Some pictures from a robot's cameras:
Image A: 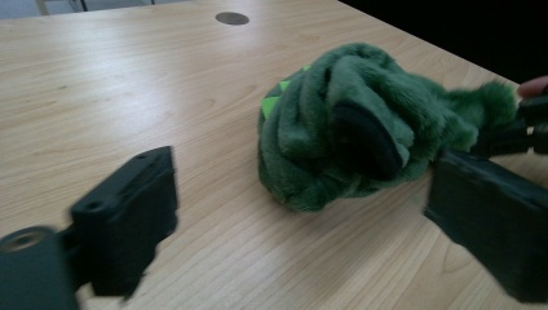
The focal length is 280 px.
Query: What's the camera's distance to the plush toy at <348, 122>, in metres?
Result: 0.122 m.
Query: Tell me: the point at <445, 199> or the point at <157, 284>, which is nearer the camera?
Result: The point at <445, 199>.
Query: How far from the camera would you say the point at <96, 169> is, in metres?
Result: 0.191 m.
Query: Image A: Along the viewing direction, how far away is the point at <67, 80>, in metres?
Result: 0.253 m.
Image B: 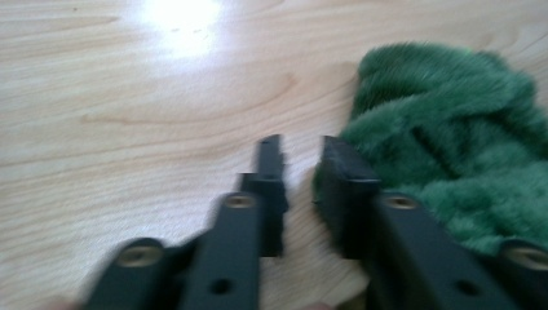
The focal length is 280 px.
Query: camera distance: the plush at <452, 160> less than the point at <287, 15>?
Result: Yes.
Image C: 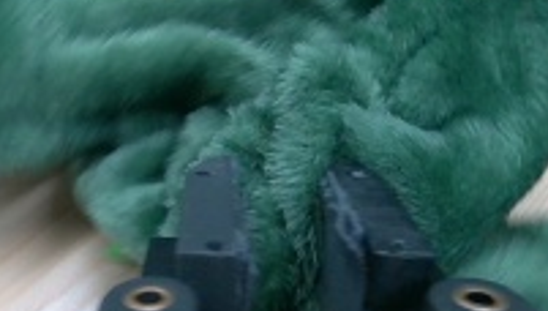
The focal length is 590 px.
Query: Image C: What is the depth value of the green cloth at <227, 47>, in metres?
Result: 0.134 m.
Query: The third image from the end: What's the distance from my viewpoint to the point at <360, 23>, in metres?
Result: 0.480 m.
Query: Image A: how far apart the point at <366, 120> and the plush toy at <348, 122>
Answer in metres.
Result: 0.008 m.
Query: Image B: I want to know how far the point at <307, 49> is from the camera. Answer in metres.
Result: 0.164 m.
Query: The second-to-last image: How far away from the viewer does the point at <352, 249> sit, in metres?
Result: 0.082 m.
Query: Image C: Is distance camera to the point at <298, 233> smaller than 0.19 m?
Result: Yes.
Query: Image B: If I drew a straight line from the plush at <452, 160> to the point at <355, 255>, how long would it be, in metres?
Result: 0.059 m.
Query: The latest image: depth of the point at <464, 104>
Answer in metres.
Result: 0.126 m.
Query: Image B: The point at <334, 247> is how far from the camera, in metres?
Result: 0.112 m.
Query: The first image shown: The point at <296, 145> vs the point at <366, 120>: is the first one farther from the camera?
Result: Yes.
